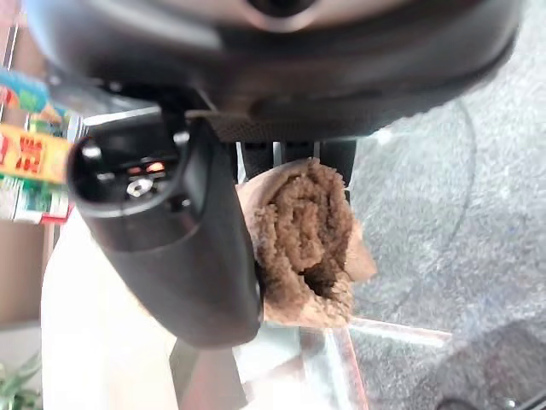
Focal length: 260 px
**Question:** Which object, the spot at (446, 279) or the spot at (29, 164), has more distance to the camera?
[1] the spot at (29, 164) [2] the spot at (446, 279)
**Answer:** 2

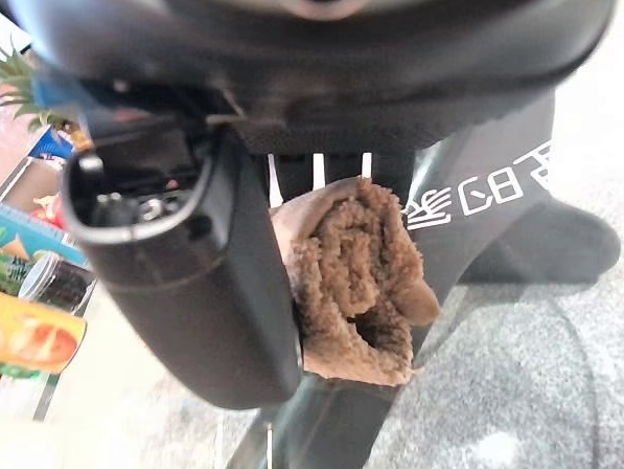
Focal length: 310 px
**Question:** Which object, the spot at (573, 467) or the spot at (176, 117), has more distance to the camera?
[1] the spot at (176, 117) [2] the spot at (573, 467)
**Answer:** 2

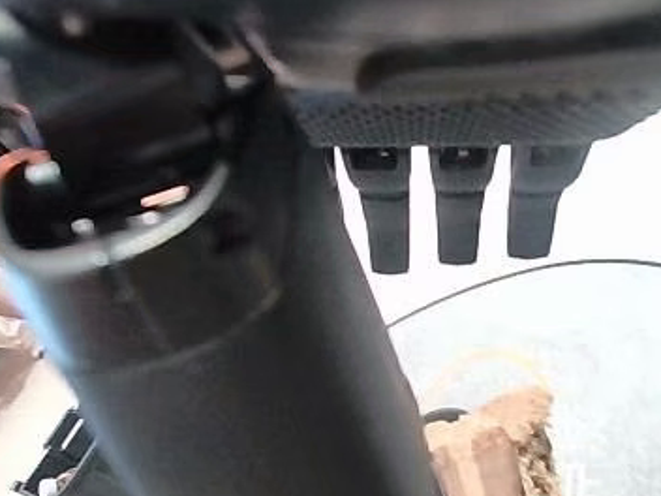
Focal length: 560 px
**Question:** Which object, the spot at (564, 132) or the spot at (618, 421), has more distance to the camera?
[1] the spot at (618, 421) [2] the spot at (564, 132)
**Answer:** 1

